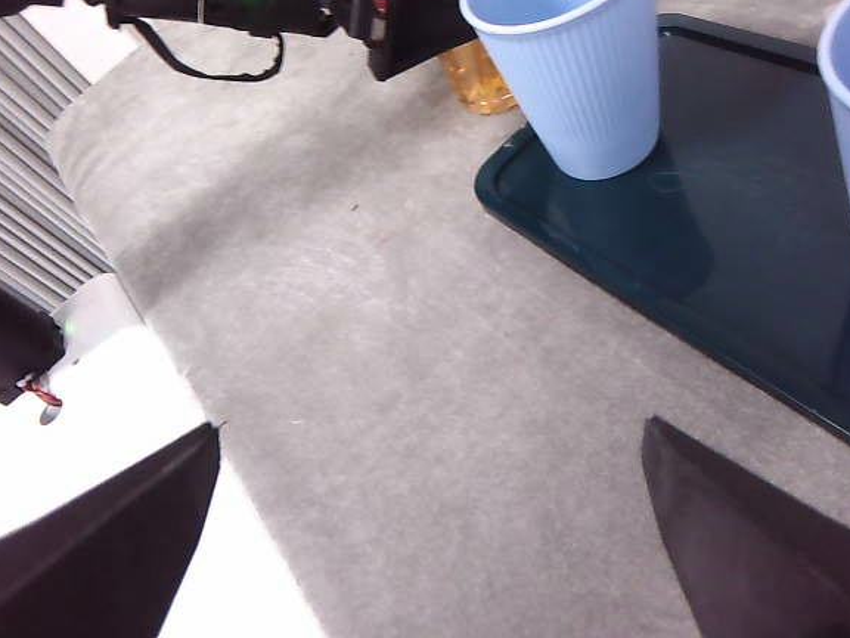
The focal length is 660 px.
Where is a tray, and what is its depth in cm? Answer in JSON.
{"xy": [725, 238], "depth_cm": 29.9}
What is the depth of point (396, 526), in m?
0.292
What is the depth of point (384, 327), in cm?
36.1
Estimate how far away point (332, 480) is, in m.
0.319
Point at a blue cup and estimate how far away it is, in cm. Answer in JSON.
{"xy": [558, 2], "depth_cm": 32.7}
